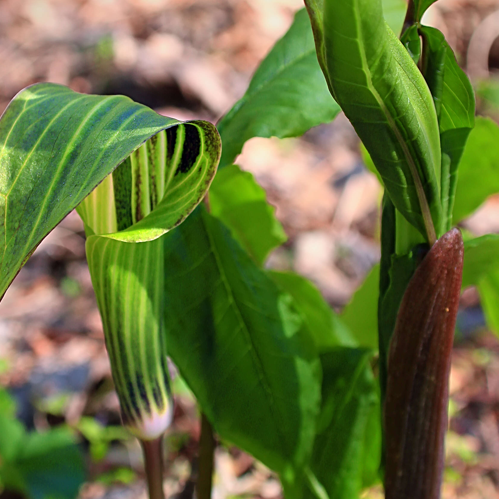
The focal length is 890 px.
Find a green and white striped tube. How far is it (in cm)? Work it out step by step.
Pixel: (137, 273)
Edges: (132, 430), (146, 141)
Size in the image = √((146 − 132)² + (430 − 141)²) = 289 px
True size ≈ 6.4 cm
Depth = focal length × true size ÷ size in the image = 890 × 6.4 ÷ 289 = 19.7 cm
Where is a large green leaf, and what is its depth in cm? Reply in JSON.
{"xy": [380, 90], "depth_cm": 15.6}
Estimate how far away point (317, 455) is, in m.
0.22
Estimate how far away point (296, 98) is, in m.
0.20
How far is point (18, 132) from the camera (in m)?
0.16
